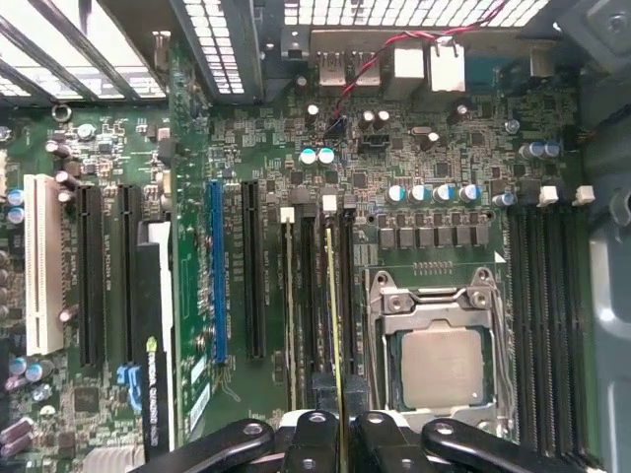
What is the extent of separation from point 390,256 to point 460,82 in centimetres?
9.2

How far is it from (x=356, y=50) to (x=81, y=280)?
177 millimetres

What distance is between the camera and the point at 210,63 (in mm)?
162

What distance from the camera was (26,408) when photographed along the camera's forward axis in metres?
0.194

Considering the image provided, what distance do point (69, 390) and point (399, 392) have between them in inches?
6.65

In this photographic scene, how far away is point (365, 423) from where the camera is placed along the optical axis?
106 mm

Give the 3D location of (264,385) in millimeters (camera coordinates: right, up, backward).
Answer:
(-26, -75, -203)

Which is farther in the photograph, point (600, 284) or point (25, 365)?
point (600, 284)

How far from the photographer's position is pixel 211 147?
0.205m

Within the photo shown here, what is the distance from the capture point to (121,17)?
0.415 feet

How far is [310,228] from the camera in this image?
20.0cm

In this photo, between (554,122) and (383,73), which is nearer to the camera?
(383,73)

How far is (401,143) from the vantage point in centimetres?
21.1

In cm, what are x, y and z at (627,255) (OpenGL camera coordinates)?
(16.2, -0.7, -20.0)

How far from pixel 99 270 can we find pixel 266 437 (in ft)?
0.468

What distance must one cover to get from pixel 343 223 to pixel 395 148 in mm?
51

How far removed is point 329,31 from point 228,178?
8.6cm

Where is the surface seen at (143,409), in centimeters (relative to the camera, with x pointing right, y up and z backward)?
(-5.8, -5.7, -13.2)

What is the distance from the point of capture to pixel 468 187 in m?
0.204

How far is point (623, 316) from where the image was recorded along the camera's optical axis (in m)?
0.202
